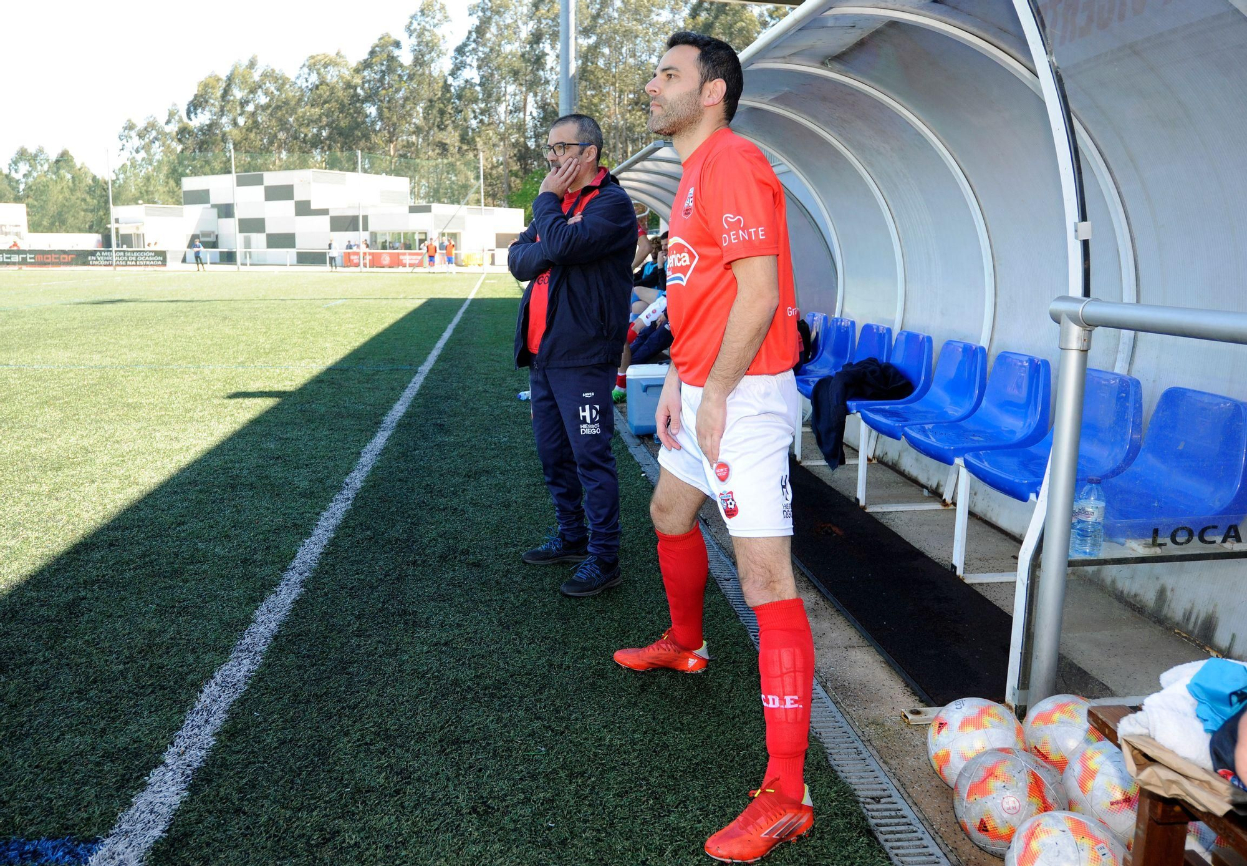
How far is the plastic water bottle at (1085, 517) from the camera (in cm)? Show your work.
Edges: (1091, 476), (1086, 558)
Real size ≈ 26.6 cm
Apparent size = √((1091 − 1086)² + (558 − 476)²) = 82 px
Focal length ≈ 910 px
Distance from the camera = focal length × real size ÷ apparent size = 910 × 26.6 ÷ 82 = 295.2 cm
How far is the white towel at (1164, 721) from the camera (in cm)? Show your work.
Edges: (1205, 660), (1205, 768)
Real size ≈ 20.0 cm
Apparent size = 768 − 660 = 108 px
Distance from the camera = focal length × real size ÷ apparent size = 910 × 20.0 ÷ 108 = 168.5 cm
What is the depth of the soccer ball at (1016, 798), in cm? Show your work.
Edges: (966, 835), (1054, 769)
Real size ≈ 28.4 cm
Apparent size = √((1054 − 966)² + (835 − 769)²) = 110 px
Distance from the camera = focal length × real size ÷ apparent size = 910 × 28.4 ÷ 110 = 234.9 cm
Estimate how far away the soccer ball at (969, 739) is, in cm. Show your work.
Edges: (930, 760), (1015, 716)
Real size ≈ 27.7 cm
Apparent size = √((1015 − 930)² + (760 − 716)²) = 96 px
Distance from the camera = focal length × real size ÷ apparent size = 910 × 27.7 ÷ 96 = 262.6 cm
